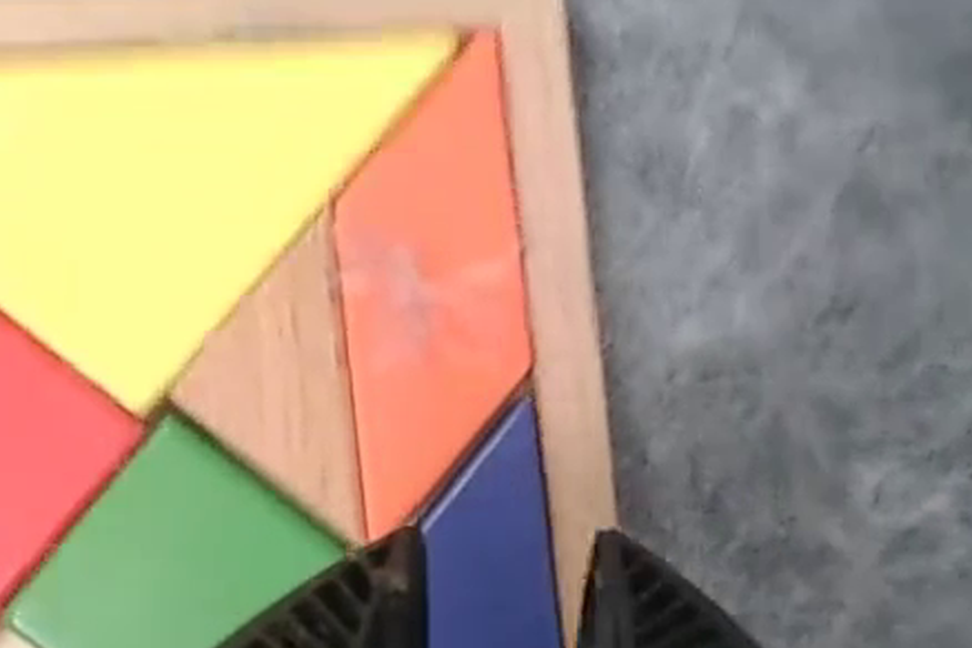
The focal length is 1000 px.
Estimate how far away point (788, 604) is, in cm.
15.3
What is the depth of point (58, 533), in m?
0.141
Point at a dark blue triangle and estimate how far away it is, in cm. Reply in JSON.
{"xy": [493, 635], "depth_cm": 14.8}
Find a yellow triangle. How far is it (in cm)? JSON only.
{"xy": [114, 169], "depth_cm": 14.3}
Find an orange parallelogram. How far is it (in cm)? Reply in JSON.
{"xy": [436, 302], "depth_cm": 14.7}
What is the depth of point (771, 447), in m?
0.153
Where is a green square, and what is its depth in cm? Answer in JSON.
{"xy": [169, 569], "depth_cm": 14.2}
